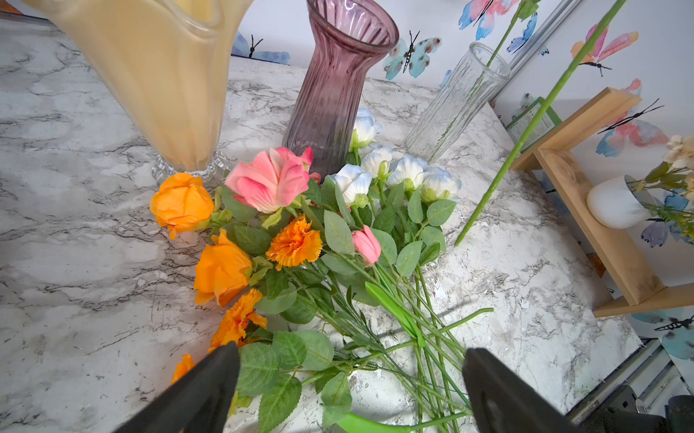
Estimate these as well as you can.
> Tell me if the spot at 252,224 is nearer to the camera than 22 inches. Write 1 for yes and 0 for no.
1
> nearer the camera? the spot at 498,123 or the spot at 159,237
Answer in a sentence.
Comparing the spot at 498,123 with the spot at 159,237, the nearer to the camera is the spot at 159,237.
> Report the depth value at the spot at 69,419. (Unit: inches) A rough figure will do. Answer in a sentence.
The camera sees the spot at 69,419 at a depth of 8 inches.
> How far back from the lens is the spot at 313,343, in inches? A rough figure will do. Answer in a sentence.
The image puts the spot at 313,343 at a depth of 10 inches.
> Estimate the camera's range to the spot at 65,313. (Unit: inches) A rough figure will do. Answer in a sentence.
The spot at 65,313 is at a depth of 9 inches.
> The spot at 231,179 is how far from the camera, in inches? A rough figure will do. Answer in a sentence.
The z-distance from the camera to the spot at 231,179 is 9 inches.
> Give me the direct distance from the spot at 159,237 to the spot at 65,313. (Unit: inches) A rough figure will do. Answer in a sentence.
The actual distance between the spot at 159,237 and the spot at 65,313 is close to 4 inches.
